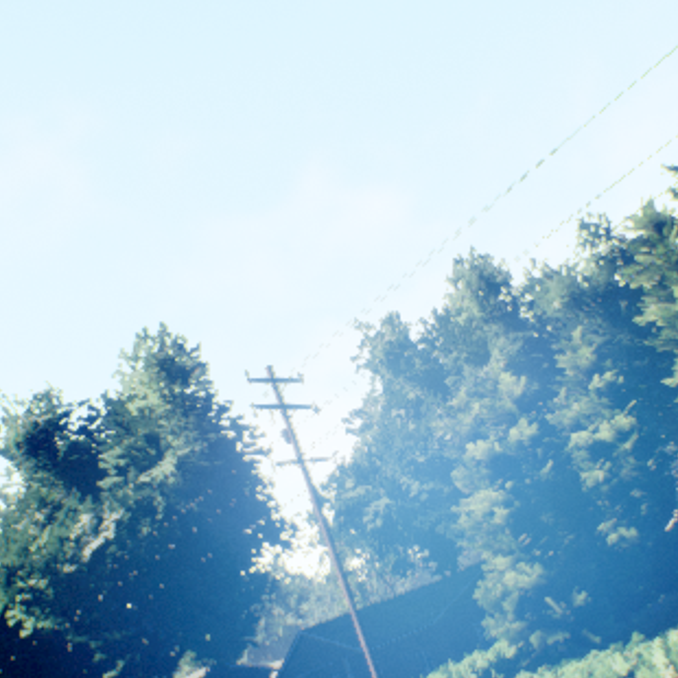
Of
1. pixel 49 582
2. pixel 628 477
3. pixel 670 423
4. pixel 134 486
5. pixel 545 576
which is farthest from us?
pixel 670 423

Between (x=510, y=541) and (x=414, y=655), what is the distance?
14854mm

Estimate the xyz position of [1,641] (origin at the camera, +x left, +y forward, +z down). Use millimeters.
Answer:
(15920, 33395, 14663)

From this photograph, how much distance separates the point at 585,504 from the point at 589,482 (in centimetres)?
504

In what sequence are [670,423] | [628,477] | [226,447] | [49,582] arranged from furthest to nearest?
[670,423] → [226,447] → [628,477] → [49,582]

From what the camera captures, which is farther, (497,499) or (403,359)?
(403,359)

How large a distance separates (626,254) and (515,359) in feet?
118

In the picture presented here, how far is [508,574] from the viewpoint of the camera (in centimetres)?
2697

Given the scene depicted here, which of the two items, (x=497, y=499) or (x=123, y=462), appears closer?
(x=497, y=499)

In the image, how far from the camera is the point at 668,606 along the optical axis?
108 feet

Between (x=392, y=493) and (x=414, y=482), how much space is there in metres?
2.83

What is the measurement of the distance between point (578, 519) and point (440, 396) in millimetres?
18854

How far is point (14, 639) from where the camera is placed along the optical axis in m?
34.2

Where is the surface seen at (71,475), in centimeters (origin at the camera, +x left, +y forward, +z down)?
(1349, 3644, 729)

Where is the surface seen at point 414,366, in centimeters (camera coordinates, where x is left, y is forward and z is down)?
(-591, 5276, 248)

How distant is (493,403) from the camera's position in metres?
33.4

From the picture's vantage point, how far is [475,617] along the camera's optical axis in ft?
124

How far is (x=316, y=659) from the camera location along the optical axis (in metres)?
37.7

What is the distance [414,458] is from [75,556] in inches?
928

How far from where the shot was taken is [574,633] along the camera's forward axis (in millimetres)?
26060

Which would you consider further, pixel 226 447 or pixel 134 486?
pixel 226 447

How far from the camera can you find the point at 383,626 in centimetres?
3610

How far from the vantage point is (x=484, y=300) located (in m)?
49.1
